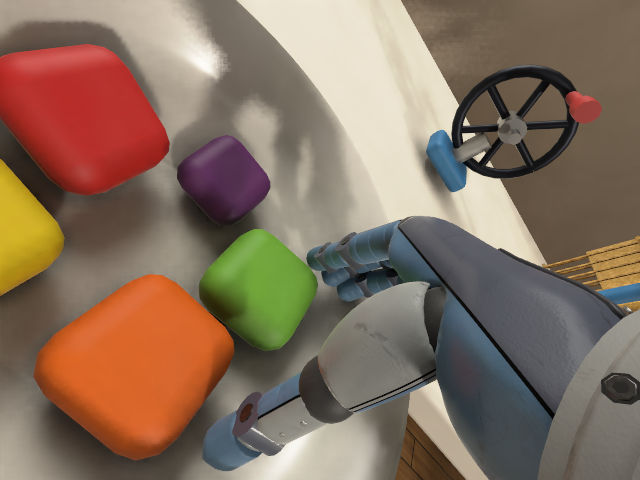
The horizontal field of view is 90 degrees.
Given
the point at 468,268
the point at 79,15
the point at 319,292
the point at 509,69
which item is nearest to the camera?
the point at 468,268

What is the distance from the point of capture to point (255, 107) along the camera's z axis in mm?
201

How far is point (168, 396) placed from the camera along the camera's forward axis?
101 millimetres

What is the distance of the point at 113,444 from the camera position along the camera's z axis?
3.74 inches

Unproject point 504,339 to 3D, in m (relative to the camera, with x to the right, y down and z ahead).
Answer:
(0.034, 0.018, 0.059)

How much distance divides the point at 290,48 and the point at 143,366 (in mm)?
339

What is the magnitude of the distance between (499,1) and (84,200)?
2.146m

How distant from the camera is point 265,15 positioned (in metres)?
0.324

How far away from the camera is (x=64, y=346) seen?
0.094 metres

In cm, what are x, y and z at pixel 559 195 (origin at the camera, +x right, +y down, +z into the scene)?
(150.7, -28.0, 202.3)

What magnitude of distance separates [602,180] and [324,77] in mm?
2257

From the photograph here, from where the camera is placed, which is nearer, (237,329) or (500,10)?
(237,329)

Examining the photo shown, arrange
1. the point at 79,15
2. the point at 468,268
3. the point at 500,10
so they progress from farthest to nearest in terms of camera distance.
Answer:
the point at 500,10 → the point at 79,15 → the point at 468,268

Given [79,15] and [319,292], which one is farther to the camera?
[319,292]

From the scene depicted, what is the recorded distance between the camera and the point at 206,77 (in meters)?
0.185

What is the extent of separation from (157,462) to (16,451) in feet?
0.136

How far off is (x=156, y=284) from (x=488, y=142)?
51.7cm

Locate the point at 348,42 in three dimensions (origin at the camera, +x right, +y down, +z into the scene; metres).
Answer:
(0.043, -0.295, 0.481)

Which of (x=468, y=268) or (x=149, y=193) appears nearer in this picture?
(x=468, y=268)

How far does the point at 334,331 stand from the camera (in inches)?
3.54

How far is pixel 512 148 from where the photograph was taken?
1969mm

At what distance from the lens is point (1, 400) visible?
0.098 metres

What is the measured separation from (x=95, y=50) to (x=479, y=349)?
0.162m
